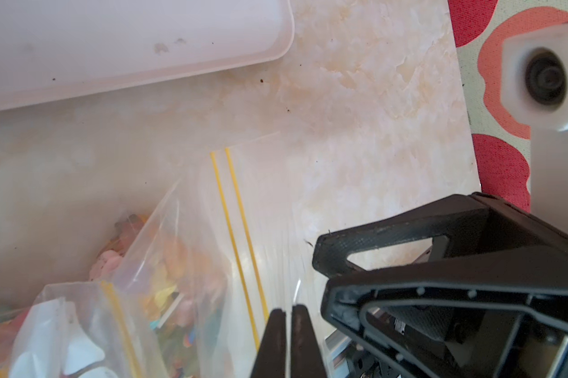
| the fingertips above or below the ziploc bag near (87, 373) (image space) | above |
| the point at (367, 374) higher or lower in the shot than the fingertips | lower |
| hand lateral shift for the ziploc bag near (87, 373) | left 78 mm |
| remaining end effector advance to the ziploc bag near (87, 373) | 8 mm |
